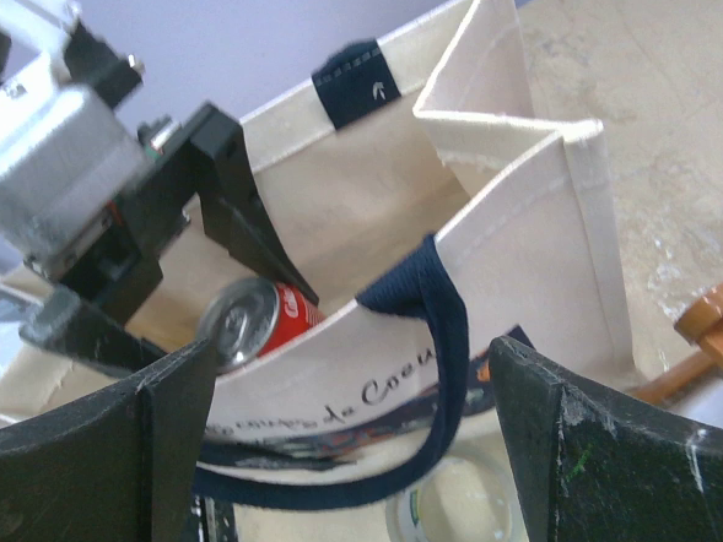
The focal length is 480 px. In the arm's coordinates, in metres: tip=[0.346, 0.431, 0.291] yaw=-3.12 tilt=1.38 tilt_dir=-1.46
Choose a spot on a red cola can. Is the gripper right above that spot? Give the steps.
Red cola can: pixel (255, 315)
Where the gripper would land: (424, 398)
Gap right in the picture ≈ -0.079 m
Gap up in the picture ≈ 0.047 m
Picture right, in the arm's axes = (cos(yaw), sin(yaw)) = (cos(-3.12), sin(-3.12)) = (-1.000, -0.022)
Picture up, in the arm's axes = (-sin(yaw), cos(yaw)) = (0.022, -1.000)
Move = gap right · picture right + gap up · picture up = -0.079 · (-1.000, -0.022) + 0.047 · (0.022, -1.000) = (0.080, -0.045) m
New position = tip + move = (0.346, 0.431) + (0.080, -0.045) = (0.426, 0.386) m
Distance to move = √(0.080² + (-0.045)²) = 0.092 m
Lined up (within 0.02 m)? 0.092 ≥ 0.02, so no
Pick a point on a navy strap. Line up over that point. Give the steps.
Navy strap: pixel (416, 288)
Where the gripper would land: (424, 398)
Gap right in the picture ≈ 0.019 m
Gap up in the picture ≈ 0.020 m
Picture right, in the arm's axes = (cos(yaw), sin(yaw)) = (cos(-3.12), sin(-3.12)) = (-1.000, -0.022)
Picture up, in the arm's axes = (-sin(yaw), cos(yaw)) = (0.022, -1.000)
Move = gap right · picture right + gap up · picture up = 0.019 · (-1.000, -0.022) + 0.020 · (0.022, -1.000) = (-0.019, -0.020) m
New position = tip + move = (0.346, 0.431) + (-0.019, -0.020) = (0.327, 0.411) m
Distance to move = √((-0.019)² + (-0.020)²) = 0.028 m
Lined up before the move (within 0.02 m)? 0.028 ≥ 0.02, so no
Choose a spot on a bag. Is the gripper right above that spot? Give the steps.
Bag: pixel (414, 137)
Where the gripper would land: (424, 398)
Gap right in the picture ≈ 0.004 m
Gap up in the picture ≈ 0.147 m
Picture right, in the arm's axes = (cos(yaw), sin(yaw)) = (cos(-3.12), sin(-3.12)) = (-1.000, -0.022)
Picture up, in the arm's axes = (-sin(yaw), cos(yaw)) = (0.022, -1.000)
Move = gap right · picture right + gap up · picture up = 0.004 · (-1.000, -0.022) + 0.147 · (0.022, -1.000) = (-0.001, -0.147) m
New position = tip + move = (0.346, 0.431) + (-0.001, -0.147) = (0.345, 0.284) m
Distance to move = √((-0.001)² + (-0.147)²) = 0.147 m
Lined up (within 0.02 m)? 0.147 ≥ 0.02, so no
